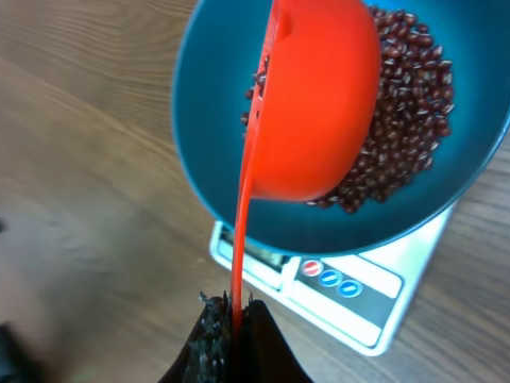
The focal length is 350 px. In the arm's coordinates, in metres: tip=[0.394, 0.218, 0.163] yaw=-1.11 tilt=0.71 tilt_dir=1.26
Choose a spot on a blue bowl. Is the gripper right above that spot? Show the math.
Blue bowl: at (480, 28)
Going straight down, the gripper lands at: (367, 254)
Error right in the picture ≈ 0.061 m
Error up in the picture ≈ 0.108 m
Picture right, in the arm's axes = (cos(yaw), sin(yaw)) = (cos(-1.11), sin(-1.11)) = (0.445, -0.896)
Picture up, in the arm's axes = (-sin(yaw), cos(yaw)) = (0.896, 0.445)
Move = error right × picture right + error up × picture up = 0.061 × (0.445, -0.896) + 0.108 × (0.896, 0.445) = (0.124, -0.007) m
Goal = tip + move = (0.394, 0.218) + (0.124, -0.007) = (0.518, 0.211) m
Length of the move = √(0.124² + (-0.007)²) = 0.124 m
Lined up (within 0.02 m)? 0.124 ≥ 0.02, so no
